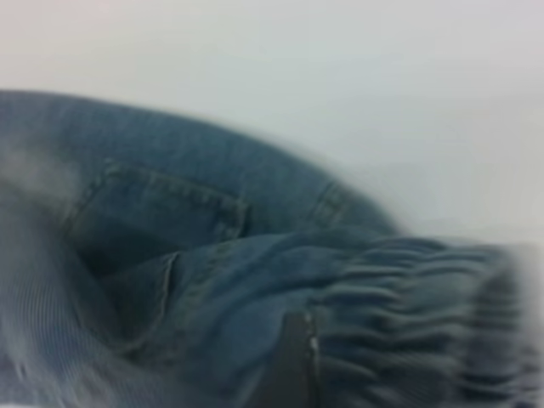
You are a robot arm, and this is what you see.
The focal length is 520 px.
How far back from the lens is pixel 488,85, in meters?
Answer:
0.190 m
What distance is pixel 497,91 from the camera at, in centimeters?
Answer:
18.8 cm
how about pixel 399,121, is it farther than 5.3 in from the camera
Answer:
yes
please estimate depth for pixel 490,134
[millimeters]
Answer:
188 mm
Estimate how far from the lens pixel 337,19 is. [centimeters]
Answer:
22.7 cm
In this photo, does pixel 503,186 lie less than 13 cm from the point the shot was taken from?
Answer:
no
